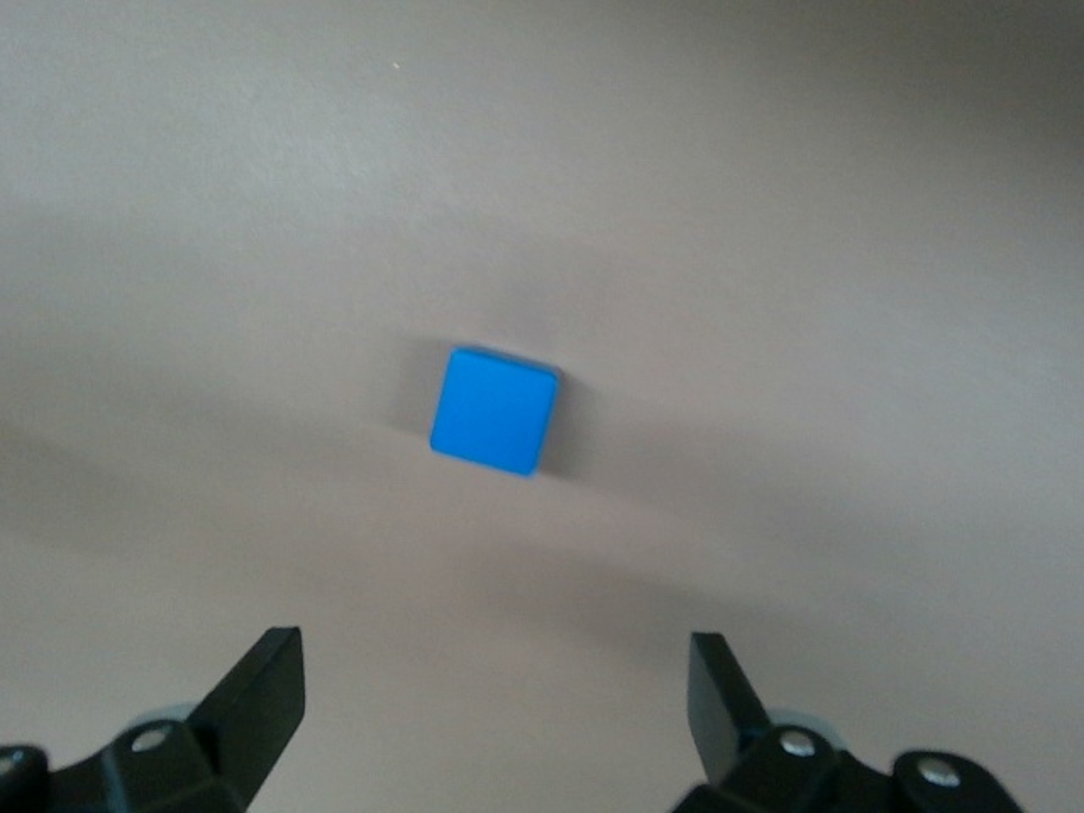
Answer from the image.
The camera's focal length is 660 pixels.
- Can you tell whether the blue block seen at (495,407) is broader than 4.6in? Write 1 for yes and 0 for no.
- 0
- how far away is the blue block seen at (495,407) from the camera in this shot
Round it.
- Approx. 30cm
